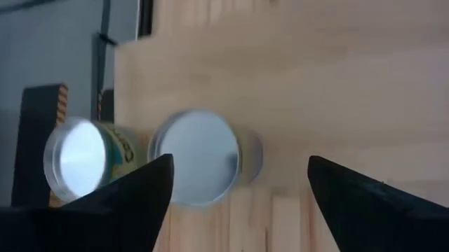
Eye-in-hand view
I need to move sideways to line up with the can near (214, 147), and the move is 2 cm to the left.
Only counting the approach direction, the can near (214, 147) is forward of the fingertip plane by 4 cm.
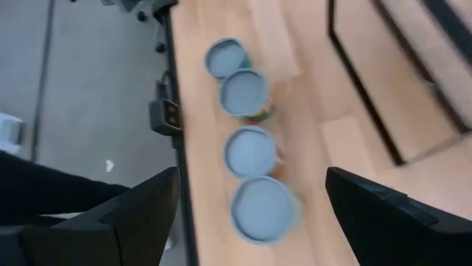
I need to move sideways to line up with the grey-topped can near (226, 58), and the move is 2 cm to the left.
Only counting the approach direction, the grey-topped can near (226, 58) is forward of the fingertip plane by 28 cm.
